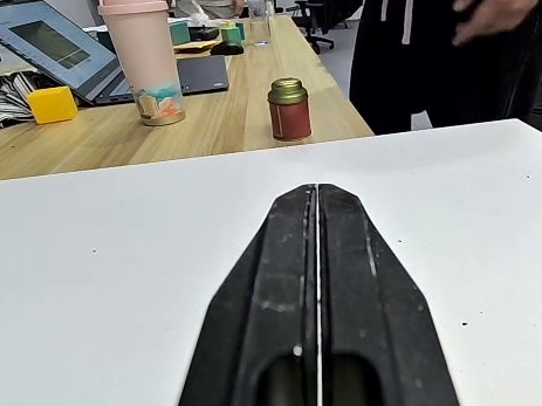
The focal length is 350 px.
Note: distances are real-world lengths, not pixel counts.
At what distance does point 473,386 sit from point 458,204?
0.565 feet

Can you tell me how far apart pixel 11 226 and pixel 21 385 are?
18.7cm

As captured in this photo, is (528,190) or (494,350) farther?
(528,190)

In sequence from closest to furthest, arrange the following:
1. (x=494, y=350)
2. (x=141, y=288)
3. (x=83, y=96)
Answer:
(x=494, y=350), (x=141, y=288), (x=83, y=96)

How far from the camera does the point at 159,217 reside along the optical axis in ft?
1.111

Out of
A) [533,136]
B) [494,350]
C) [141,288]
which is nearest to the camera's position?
[494,350]

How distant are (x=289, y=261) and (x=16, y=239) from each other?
0.346 metres

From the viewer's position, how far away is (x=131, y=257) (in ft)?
0.964

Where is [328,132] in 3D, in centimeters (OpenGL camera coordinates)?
(8.4, 10.3, -50.7)

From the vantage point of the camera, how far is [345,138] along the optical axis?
48.7cm

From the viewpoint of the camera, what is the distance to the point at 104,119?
25.34 inches

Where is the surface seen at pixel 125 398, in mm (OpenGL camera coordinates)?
(-73, -100, -198)

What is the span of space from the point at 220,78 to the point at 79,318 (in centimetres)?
66.5

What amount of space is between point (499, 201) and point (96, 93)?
29.65 inches

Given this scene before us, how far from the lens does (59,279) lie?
11.16 inches

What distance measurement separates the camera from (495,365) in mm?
181

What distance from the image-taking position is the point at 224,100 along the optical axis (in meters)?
0.691

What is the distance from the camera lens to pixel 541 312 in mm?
202

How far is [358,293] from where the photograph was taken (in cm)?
6.0

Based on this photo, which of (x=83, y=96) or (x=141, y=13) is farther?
(x=83, y=96)

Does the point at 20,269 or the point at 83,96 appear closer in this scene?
the point at 20,269

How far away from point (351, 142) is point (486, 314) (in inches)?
10.70

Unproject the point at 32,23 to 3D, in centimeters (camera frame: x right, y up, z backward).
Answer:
(-48.4, 36.6, -76.3)
